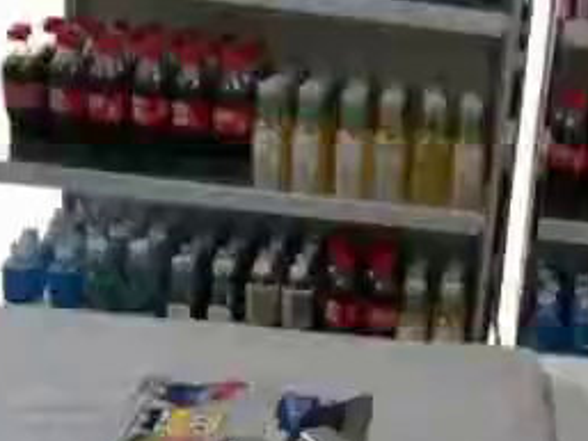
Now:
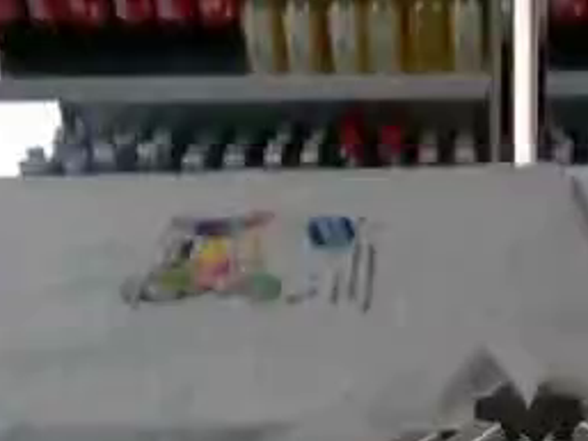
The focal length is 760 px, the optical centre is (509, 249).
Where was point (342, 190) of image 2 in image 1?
[318, 359]
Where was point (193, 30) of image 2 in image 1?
[204, 139]
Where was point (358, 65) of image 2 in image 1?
[359, 189]
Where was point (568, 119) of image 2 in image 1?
[557, 262]
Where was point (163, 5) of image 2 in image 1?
[179, 112]
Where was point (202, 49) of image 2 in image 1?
[211, 157]
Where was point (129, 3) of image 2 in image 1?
[146, 106]
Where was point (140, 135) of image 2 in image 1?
[136, 229]
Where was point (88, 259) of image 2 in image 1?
[53, 421]
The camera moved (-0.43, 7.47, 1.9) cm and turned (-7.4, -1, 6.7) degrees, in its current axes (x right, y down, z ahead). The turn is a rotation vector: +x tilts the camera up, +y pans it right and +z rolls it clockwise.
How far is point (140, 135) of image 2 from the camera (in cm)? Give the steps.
Match in image 1: (136, 229)
Lens distortion: small
With the camera's turn undone = (136, 229) rotated by (7.4, 1, -6.7) degrees = (144, 174)
Disparity in y = 174 - 135 = 39 px
Pixels from centre = 174 - 249 = -75 px
Depth = (focal length × move down - pixels from centre × move ahead) / disparity = (760 × 7.47 - (-75) × 1.9) / 39 = (5677.2 - (-142.5)) / 39 = 5819.7 / 39 = 149.2 cm
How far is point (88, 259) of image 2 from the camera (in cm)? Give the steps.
Match in image 1: (53, 421)
Lens distortion: too large to triangulate
Depth by eye ≈ 48.6 cm
